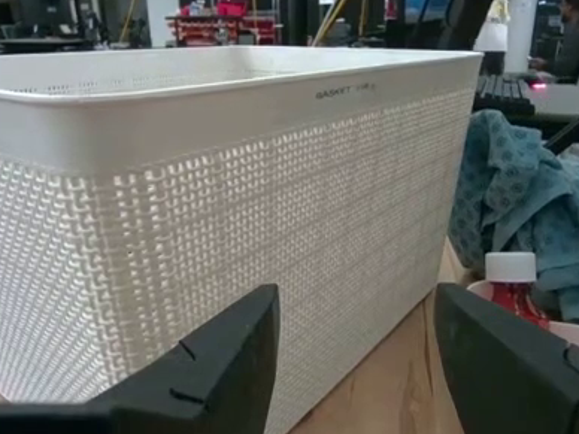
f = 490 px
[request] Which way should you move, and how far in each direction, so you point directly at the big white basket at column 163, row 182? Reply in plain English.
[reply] To line the gripper up with the big white basket at column 163, row 182, it should move 6.5 cm to the left and 0.8 cm up.
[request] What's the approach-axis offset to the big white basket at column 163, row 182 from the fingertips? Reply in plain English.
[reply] In the gripper's forward direction, the gap from the tips to the big white basket at column 163, row 182 measures 6.9 cm.
